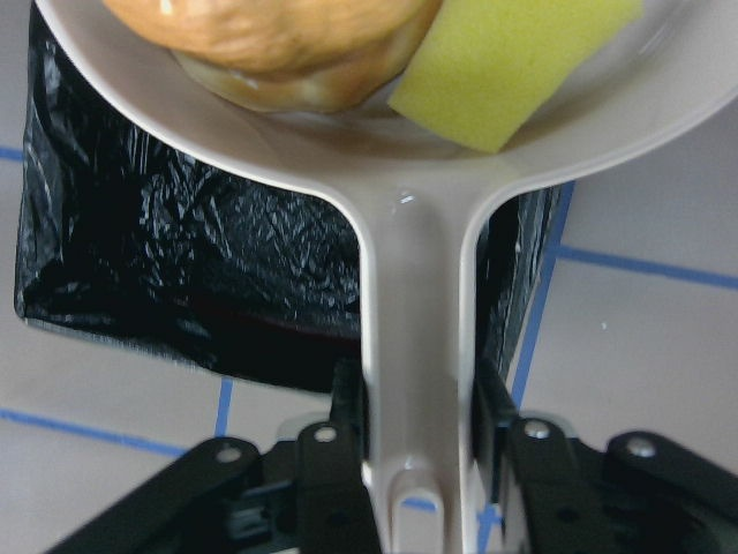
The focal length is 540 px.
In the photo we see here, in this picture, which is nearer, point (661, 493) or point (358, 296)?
point (661, 493)

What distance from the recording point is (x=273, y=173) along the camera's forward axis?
0.150 metres

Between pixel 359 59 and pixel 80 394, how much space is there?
16.63 inches

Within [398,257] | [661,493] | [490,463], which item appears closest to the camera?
[661,493]

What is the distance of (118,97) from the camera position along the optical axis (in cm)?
14.3

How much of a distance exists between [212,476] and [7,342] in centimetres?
46.5

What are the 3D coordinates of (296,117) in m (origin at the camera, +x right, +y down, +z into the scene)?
(-0.028, -0.053, 0.183)

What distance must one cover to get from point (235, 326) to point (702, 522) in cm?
31.1

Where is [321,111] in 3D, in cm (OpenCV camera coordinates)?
(-1.9, -5.4, 17.9)

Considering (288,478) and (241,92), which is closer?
(288,478)

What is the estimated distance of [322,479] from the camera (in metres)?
0.096

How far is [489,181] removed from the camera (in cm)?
14.7

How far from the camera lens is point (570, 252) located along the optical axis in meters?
0.405

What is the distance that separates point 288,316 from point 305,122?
0.647 feet

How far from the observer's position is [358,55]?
0.162 metres

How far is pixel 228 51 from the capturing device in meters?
0.152

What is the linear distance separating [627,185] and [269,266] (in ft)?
0.872

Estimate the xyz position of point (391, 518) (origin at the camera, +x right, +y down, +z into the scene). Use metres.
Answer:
(0.004, 0.066, 0.147)

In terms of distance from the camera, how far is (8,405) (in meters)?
0.468

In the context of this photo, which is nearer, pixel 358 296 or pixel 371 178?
pixel 371 178

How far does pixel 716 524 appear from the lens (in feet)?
0.293

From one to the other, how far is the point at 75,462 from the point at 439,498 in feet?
1.441

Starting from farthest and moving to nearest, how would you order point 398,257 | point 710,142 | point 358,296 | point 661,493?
1. point 710,142
2. point 358,296
3. point 398,257
4. point 661,493
